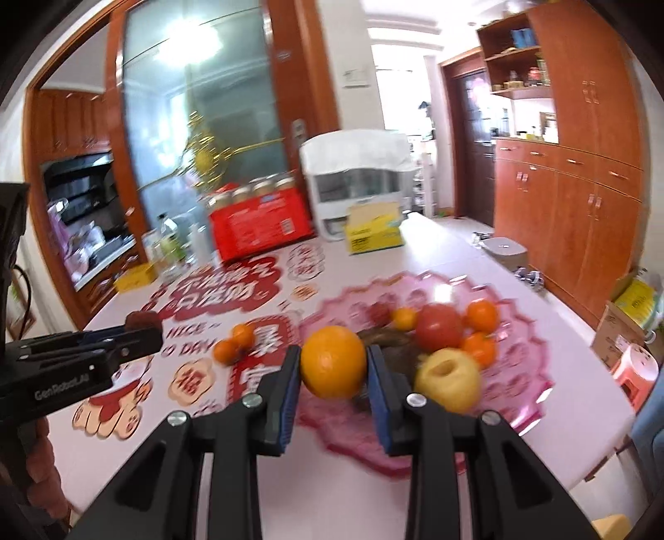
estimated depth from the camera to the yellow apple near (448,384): 19 centimetres.
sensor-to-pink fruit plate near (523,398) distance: 16 centimetres.
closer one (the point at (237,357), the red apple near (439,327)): The red apple near (439,327).
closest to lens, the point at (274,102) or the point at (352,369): The point at (352,369).
